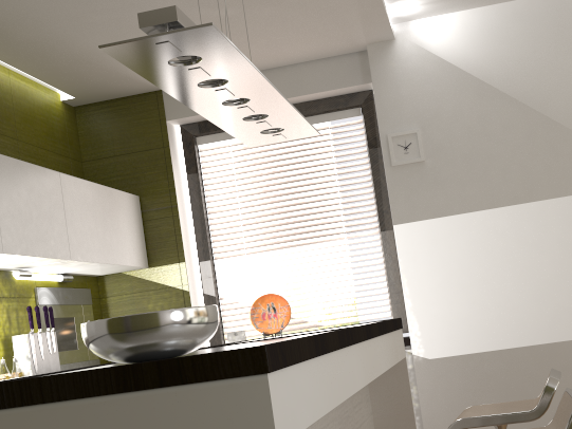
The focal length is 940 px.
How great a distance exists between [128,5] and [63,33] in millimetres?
420

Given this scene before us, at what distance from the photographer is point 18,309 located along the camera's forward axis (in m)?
4.63

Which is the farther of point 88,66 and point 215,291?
point 215,291

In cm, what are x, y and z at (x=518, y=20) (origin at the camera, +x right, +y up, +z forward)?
(127, 105, 514)

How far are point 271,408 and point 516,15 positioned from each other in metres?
3.92

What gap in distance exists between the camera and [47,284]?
4.97 meters

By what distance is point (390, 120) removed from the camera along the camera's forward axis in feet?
17.2

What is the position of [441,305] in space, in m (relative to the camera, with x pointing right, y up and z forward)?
(0.85, -0.50, 5.09)

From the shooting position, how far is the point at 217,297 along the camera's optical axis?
18.5ft

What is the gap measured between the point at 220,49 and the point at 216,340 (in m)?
3.12

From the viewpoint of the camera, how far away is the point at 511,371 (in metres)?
4.98

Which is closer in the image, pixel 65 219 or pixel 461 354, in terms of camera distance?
pixel 65 219

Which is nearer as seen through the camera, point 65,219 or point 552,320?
point 65,219

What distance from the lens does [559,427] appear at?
2.63 m

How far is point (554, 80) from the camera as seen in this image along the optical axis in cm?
507

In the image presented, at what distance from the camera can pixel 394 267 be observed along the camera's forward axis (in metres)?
5.42

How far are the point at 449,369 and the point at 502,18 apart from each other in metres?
1.94

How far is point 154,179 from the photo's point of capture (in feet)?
18.4

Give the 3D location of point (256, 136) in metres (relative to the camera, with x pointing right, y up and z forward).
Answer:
(-0.12, 0.33, 4.02)

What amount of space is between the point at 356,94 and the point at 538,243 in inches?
54.8

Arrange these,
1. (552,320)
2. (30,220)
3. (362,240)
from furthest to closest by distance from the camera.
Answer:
(362,240)
(552,320)
(30,220)

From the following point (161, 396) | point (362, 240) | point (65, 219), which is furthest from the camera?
point (362, 240)

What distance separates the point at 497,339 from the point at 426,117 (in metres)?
1.28
